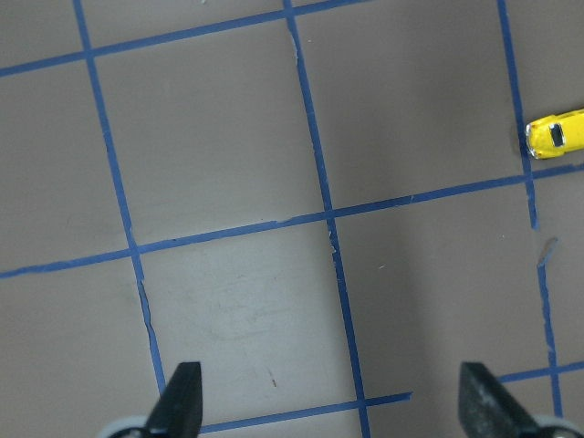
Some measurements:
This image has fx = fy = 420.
Does the end effector need a leftward or rightward shift to align with the car at column 552, row 136?
Answer:
right
How far into the scene is the car at column 552, row 136, counting from the camera?
Answer:
around 46.9 centimeters
